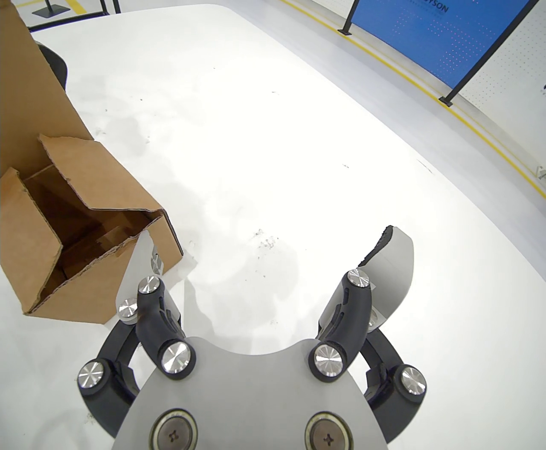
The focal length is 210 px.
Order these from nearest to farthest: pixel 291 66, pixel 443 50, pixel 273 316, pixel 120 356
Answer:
pixel 120 356
pixel 273 316
pixel 291 66
pixel 443 50

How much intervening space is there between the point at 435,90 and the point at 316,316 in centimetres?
285.5

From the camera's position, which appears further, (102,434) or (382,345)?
(102,434)

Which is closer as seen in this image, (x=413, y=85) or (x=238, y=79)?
(x=238, y=79)

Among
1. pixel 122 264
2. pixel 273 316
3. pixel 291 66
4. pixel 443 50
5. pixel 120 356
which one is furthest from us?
pixel 443 50

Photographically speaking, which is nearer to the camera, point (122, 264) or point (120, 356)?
point (120, 356)

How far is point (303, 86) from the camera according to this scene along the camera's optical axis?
359 mm

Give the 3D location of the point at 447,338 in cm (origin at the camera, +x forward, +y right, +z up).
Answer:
(19.7, 19.6, -11.9)

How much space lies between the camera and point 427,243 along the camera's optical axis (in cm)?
24.7

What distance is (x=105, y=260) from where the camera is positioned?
0.376 feet

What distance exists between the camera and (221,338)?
0.17 m

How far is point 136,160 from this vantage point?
0.782 ft

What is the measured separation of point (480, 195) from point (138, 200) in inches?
80.00

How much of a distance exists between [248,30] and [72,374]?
2.061 ft

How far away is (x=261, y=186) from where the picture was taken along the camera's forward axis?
0.811ft

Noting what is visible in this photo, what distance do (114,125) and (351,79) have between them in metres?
2.09

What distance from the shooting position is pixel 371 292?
0.240 feet

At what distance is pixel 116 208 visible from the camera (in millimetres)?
114

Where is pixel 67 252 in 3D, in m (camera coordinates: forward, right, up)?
(0.179, -0.170, -0.025)

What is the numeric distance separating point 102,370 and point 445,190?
420mm

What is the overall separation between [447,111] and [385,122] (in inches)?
36.36

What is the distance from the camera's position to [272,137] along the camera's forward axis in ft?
0.94

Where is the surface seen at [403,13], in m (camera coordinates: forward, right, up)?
(1.730, 1.406, 2.055)
